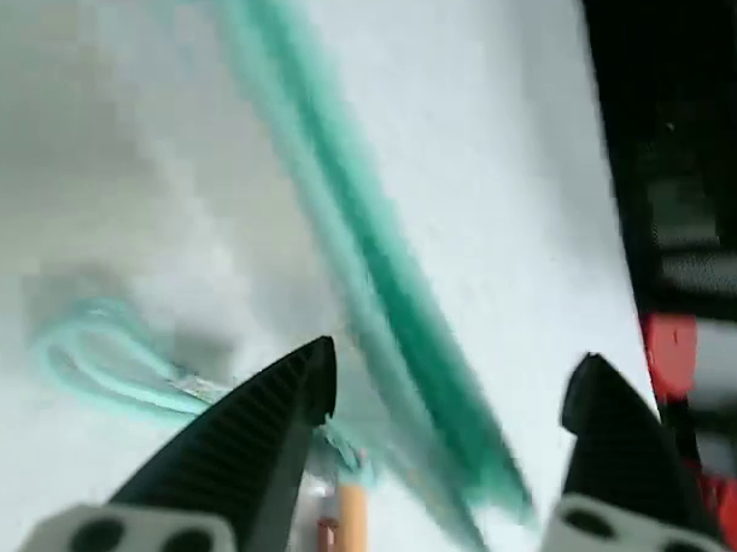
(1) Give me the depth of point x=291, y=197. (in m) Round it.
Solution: Around 0.25m
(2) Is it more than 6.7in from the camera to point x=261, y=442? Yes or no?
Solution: No
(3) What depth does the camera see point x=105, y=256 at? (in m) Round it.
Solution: Around 0.20m
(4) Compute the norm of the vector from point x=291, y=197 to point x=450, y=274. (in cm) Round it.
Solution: Around 11cm
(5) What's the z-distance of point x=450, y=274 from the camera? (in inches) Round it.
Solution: Around 12in
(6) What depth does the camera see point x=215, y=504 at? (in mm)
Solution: Around 83mm
